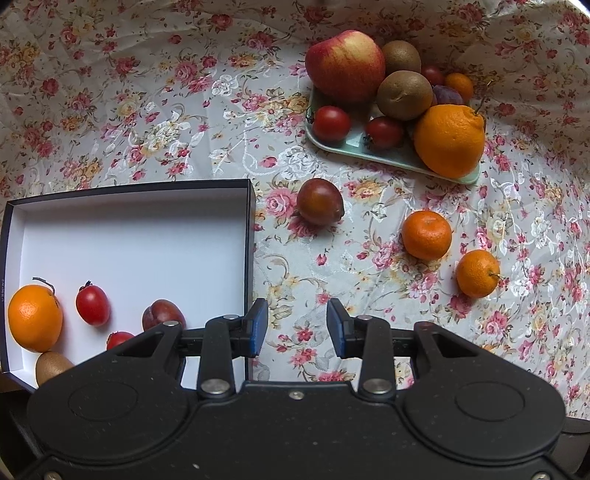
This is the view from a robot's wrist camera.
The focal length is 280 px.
3D dist the point at <514, 267> to the point at <277, 149> (inches): 10.5
the point at <514, 267> distance to camera (inches): 8.5
farthest of the point at <400, 393> and the point at <390, 229>: point at <390, 229>
the point at <277, 149> depth from viewpoint (inches): 9.5
the point at <219, 115> distance to camera (inches): 9.8
the point at <267, 109> distance from viewpoint (inches): 9.9
